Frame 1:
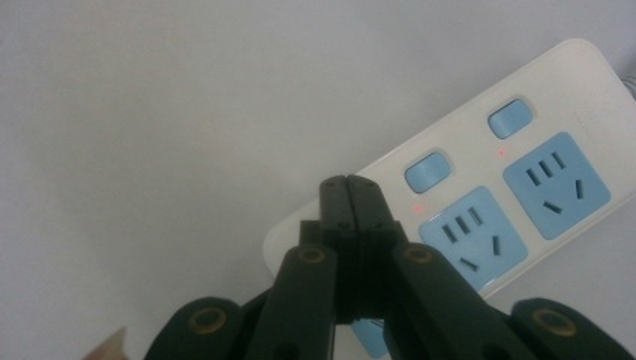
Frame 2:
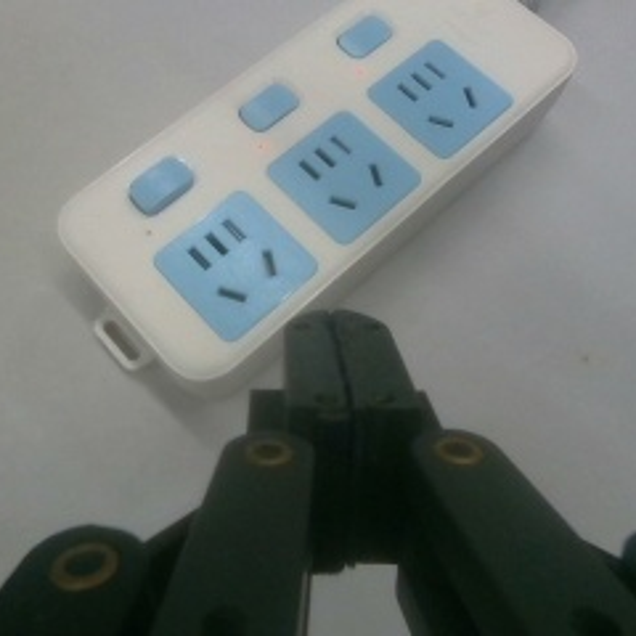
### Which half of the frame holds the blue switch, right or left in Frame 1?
Right

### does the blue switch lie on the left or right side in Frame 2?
Left

